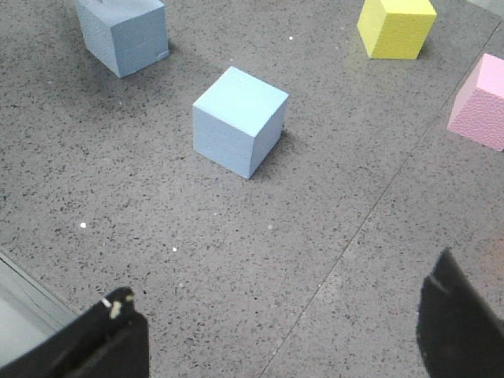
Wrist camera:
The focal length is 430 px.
If I wanted my jaws lined up with the yellow cube located at x=393, y=26, how far would I slide sideways, in centimeters? Answer in a sentence.
=> My estimate is 13.0 cm right.
How far must I translate sideways so my jaws align with the rough block located at x=497, y=99, in centimeters? Tell me briefly.
=> For the rough block located at x=497, y=99: 21.0 cm right.
After a 43 cm push forward along its pointing axis, is the end effector still shy of the rough block located at x=497, y=99?
=> no
Would the yellow cube located at x=393, y=26 remain out ahead of the end effector after it moves 17 cm forward?
=> yes
